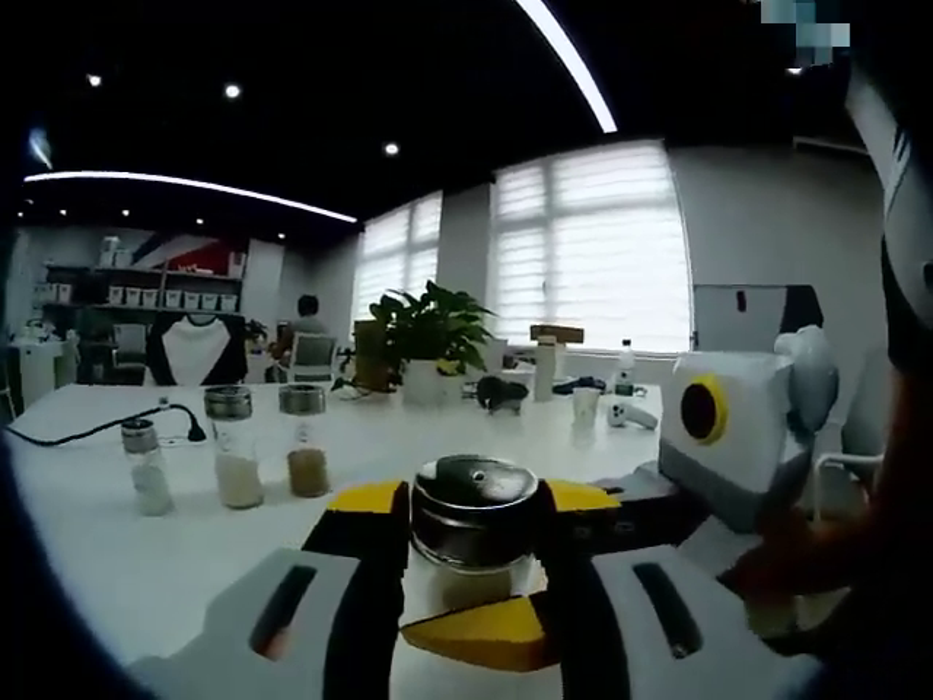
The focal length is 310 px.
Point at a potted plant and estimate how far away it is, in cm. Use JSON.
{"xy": [435, 331], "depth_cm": 87.2}
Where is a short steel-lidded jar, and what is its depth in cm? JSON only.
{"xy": [471, 499], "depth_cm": 9.2}
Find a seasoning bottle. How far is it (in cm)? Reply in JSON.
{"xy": [228, 404], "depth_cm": 21.6}
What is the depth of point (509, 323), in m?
2.62
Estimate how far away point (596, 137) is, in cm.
207.6
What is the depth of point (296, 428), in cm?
27.6
